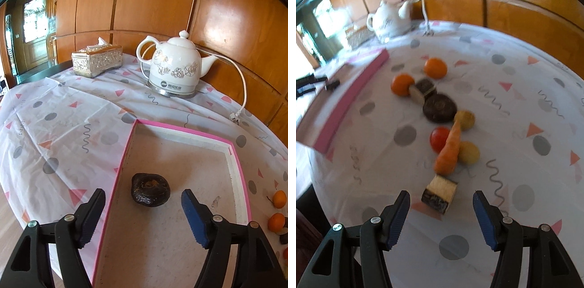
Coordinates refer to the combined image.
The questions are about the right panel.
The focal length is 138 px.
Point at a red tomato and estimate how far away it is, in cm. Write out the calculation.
Pixel: (438, 138)
Edge pixels: (433, 151), (442, 126)
Apparent size = √((442 − 433)² + (151 − 126)²) = 27 px
True size ≈ 3.0 cm
Depth = focal length × true size ÷ apparent size = 138 × 3.0 ÷ 27 = 15.3 cm
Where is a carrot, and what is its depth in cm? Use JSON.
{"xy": [449, 150], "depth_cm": 13.1}
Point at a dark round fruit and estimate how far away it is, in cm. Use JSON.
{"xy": [439, 108], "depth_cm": 16.4}
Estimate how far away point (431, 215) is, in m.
0.133
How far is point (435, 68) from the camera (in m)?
0.191
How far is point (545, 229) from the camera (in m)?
0.057
